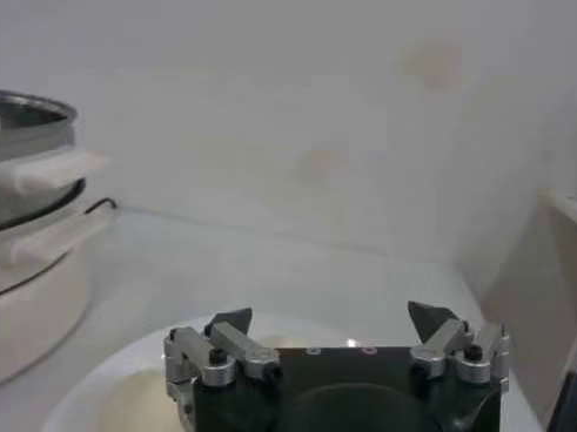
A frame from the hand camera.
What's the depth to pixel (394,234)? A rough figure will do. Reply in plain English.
Roughly 66 centimetres from the viewpoint.
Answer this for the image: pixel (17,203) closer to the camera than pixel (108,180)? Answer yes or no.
yes
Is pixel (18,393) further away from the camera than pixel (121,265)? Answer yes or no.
no
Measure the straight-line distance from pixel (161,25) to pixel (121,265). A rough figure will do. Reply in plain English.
I get 37 centimetres.
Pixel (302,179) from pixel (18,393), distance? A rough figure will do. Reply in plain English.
About 45 centimetres apart.
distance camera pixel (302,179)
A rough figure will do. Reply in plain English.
65 centimetres or so.
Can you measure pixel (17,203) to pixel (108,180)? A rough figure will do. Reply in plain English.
Roughly 35 centimetres in a straight line.
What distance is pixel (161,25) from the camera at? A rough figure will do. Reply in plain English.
Around 60 centimetres.
